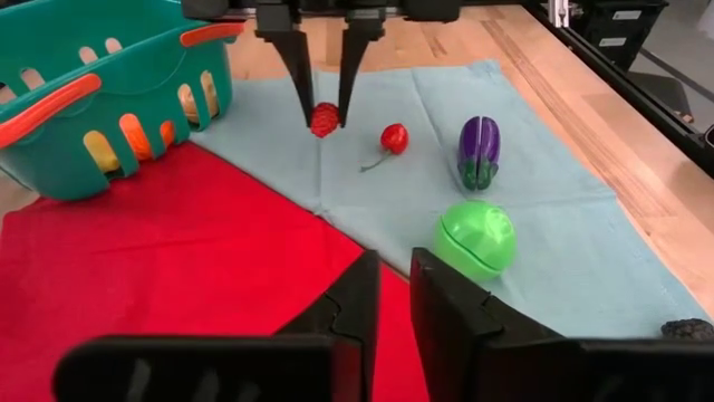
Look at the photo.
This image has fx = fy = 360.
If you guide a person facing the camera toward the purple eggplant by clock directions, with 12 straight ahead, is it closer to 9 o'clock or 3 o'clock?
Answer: 9 o'clock
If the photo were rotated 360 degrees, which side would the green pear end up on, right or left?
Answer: right
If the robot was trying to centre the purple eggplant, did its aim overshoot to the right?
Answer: no
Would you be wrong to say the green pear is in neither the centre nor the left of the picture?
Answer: no
